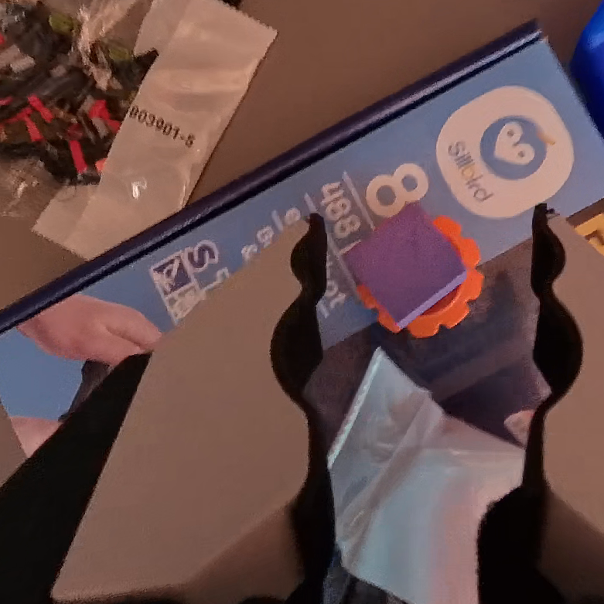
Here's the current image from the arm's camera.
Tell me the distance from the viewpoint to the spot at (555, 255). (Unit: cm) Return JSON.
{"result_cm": 10.9}
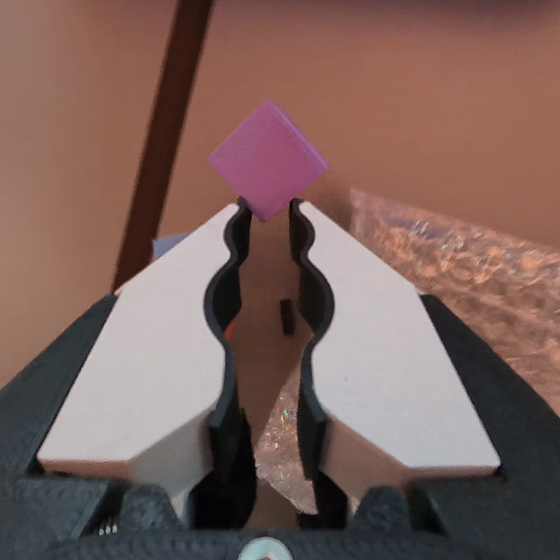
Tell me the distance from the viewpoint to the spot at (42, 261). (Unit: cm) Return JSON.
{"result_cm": 25.9}
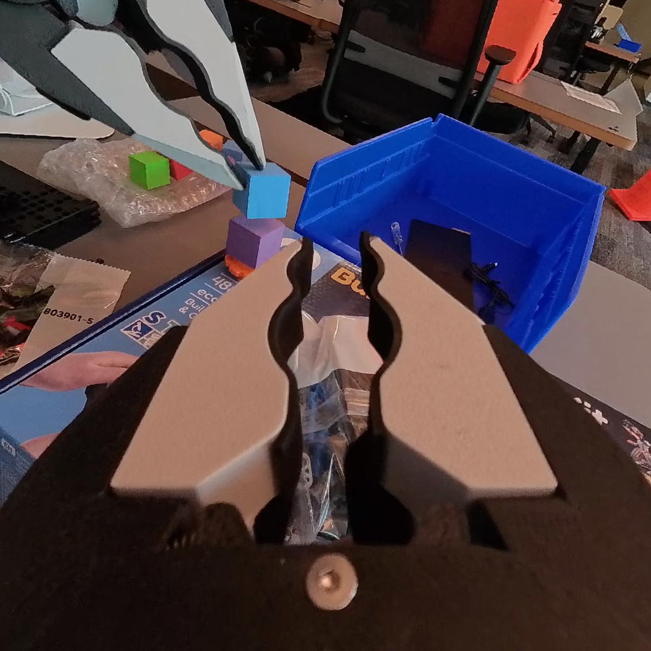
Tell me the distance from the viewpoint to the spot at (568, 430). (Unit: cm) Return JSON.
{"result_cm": 7.3}
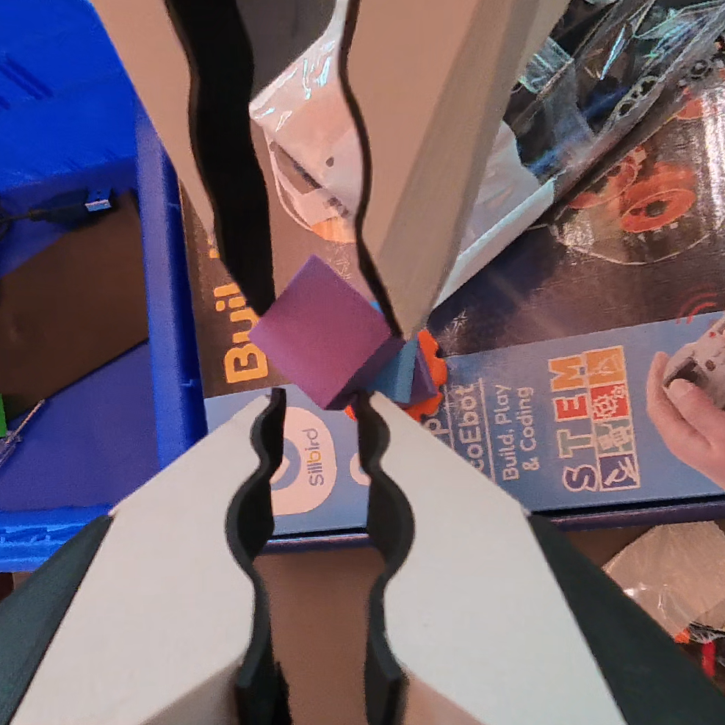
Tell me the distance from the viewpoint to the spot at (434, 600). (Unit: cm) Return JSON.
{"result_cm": 7.6}
